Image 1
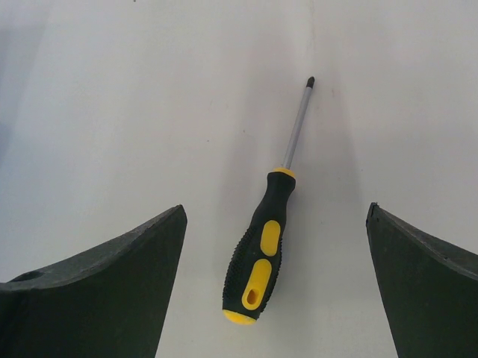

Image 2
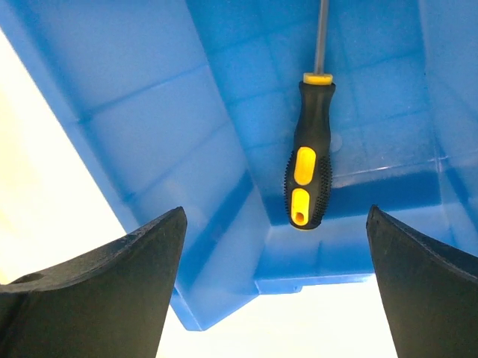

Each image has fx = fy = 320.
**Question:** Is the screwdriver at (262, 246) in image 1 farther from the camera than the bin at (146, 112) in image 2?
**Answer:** Yes

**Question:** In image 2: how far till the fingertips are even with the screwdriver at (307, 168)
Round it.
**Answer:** 2 inches

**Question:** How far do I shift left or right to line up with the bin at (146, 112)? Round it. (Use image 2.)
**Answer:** Left: 2 inches

